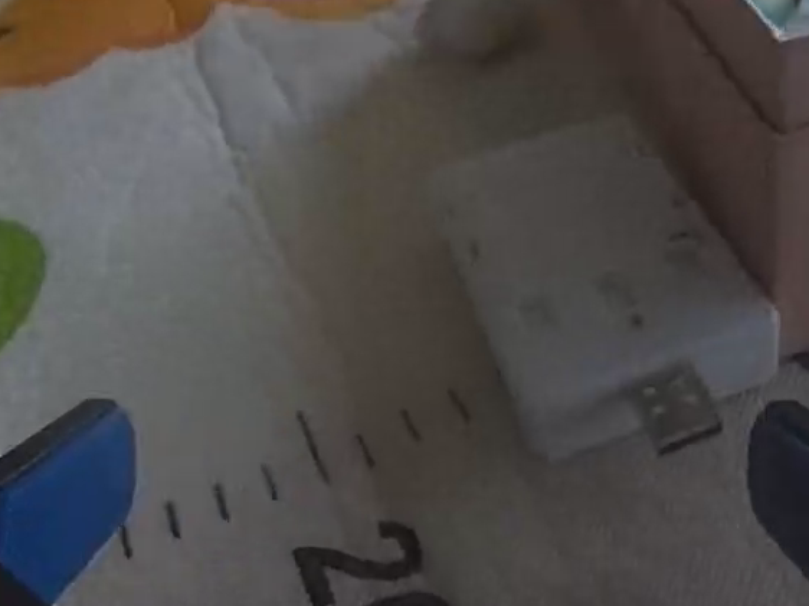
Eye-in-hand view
(1) If a radar at the camera scanned the scene, which of the small pale stone at pixel (474,16) or the white USB adapter at pixel (600,290) would give the shorter echo delay?
Solution: The white USB adapter.
(2) Scanning the photo from top to bottom, do you reach the small pale stone at pixel (474,16) after the white USB adapter at pixel (600,290)?
Solution: No.
(3) To push the white USB adapter at pixel (600,290) out of the shot without it ever being centred, should the camera turn left or right?
Solution: Left.
(4) If y increases upward from the bottom of the image, is the y of the small pale stone at pixel (474,16) minus the y of the white USB adapter at pixel (600,290) positive or negative?
Solution: Positive.
(5) Reading the scene right to left like a line of text, which comes first, the small pale stone at pixel (474,16) or the white USB adapter at pixel (600,290)?
Solution: The white USB adapter.
(6) In a depth image where larger numbers mean farther from the camera, which would have the larger value, the small pale stone at pixel (474,16) or the white USB adapter at pixel (600,290)?
Solution: The small pale stone.
